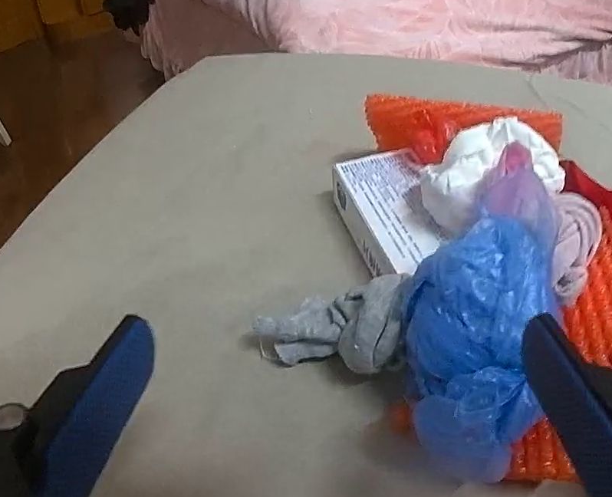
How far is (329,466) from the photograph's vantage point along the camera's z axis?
0.621ft

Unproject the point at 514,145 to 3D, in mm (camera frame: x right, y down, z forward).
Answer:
(95, -46, 197)

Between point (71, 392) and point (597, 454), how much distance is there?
0.332ft

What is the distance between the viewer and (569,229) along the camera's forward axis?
7.06 inches

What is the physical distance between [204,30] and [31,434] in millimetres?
1098

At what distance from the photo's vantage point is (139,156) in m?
0.394

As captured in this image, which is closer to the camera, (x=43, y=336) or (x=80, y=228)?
(x=43, y=336)

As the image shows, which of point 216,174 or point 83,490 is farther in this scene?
point 216,174

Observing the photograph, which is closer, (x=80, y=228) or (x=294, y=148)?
(x=80, y=228)

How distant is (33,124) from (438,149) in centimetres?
196.7

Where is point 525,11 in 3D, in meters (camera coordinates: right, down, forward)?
(0.379, -0.404, 0.676)

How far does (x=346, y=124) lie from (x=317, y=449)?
0.908ft

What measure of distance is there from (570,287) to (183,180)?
286mm

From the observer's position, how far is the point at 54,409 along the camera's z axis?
0.255 ft

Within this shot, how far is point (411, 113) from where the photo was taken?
28.5 cm

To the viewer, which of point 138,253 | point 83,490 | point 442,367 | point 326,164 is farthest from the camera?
point 326,164

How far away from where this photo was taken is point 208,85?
486mm

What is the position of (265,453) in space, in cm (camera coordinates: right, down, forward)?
(-1.9, 9.2, 19.7)

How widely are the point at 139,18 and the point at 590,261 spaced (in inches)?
70.84

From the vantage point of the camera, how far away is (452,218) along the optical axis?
0.757 ft

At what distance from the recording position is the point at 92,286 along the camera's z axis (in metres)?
0.283

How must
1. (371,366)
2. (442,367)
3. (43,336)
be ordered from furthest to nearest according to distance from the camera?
1. (43,336)
2. (371,366)
3. (442,367)

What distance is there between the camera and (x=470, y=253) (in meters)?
0.157
